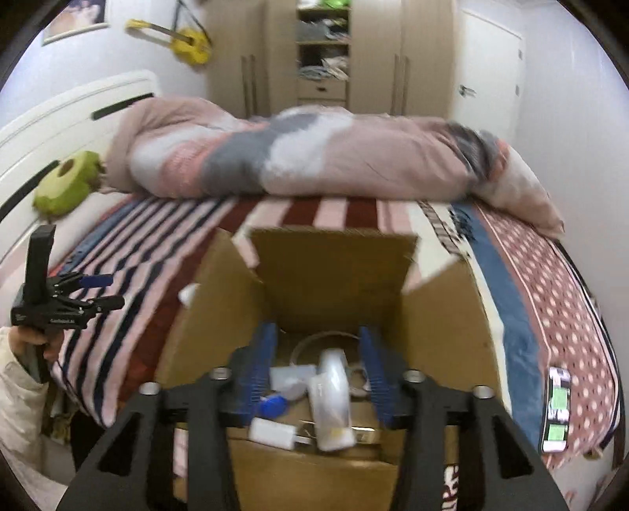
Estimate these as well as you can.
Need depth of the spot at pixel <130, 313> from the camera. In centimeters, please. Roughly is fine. 33 centimeters.
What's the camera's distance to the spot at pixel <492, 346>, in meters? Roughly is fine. Its depth is about 0.11 meters.
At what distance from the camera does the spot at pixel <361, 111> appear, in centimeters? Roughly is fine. Somewhere near 166 centimeters.
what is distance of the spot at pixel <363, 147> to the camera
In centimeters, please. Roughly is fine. 53 centimeters.
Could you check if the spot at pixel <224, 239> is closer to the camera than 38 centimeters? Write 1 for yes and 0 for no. 1
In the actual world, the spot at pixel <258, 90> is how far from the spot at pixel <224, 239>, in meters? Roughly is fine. roughly 2.14 meters
